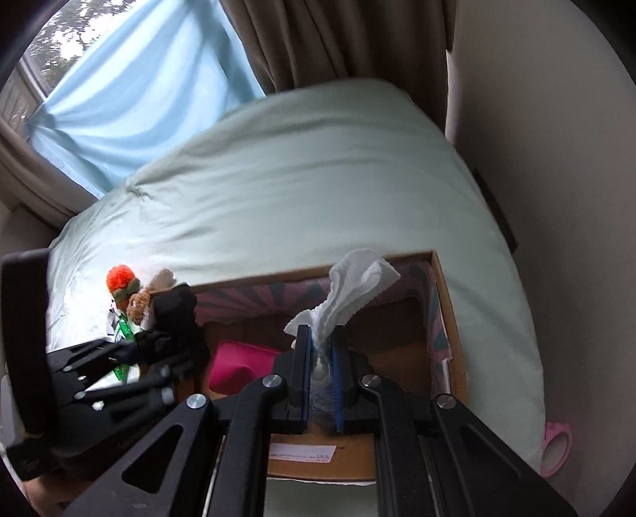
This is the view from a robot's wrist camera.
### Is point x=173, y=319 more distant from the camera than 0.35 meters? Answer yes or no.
No.

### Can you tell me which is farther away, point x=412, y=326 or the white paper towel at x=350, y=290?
Looking at point x=412, y=326 and the white paper towel at x=350, y=290, the one further back is point x=412, y=326.

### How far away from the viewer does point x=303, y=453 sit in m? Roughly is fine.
Point x=303, y=453 appears at a camera distance of 0.15 meters.

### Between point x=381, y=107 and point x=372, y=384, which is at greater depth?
Of the two, point x=381, y=107 and point x=372, y=384, the farther is point x=381, y=107.

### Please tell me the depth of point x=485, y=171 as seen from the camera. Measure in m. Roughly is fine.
The distance between the camera and point x=485, y=171 comes out to 0.43 meters.

